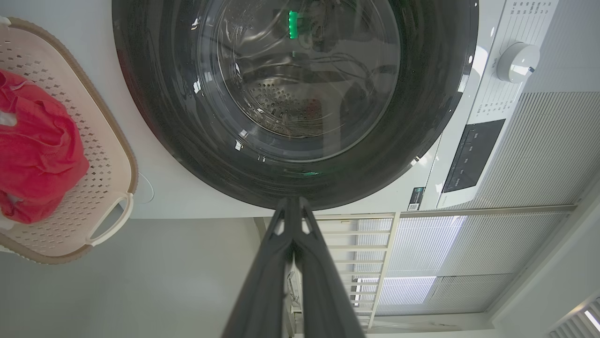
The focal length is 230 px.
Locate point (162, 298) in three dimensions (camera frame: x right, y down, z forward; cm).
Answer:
(-45.2, 38.7, 72.4)

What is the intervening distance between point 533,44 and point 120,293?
0.960 metres

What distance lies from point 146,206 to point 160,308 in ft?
1.419

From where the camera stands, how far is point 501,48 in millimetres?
311

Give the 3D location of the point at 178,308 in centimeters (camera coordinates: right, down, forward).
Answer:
(-45.0, 47.6, 82.1)

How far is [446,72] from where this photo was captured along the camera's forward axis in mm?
304

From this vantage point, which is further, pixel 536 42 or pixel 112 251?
pixel 112 251

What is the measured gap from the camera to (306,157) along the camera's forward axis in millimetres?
451

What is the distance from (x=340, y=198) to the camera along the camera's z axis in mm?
441

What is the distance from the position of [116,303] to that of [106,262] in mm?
118

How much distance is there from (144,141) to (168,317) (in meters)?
0.661

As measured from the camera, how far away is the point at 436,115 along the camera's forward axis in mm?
336

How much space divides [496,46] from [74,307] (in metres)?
0.877

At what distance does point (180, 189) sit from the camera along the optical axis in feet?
1.520

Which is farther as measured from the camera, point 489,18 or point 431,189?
point 431,189

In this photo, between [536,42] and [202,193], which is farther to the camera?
[202,193]

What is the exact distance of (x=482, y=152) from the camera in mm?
421

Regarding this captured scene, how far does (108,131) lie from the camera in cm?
39.1

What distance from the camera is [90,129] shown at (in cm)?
38.1

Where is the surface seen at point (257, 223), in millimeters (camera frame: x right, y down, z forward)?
(-293, 296, 1547)

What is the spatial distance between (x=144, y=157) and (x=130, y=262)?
1.119ft
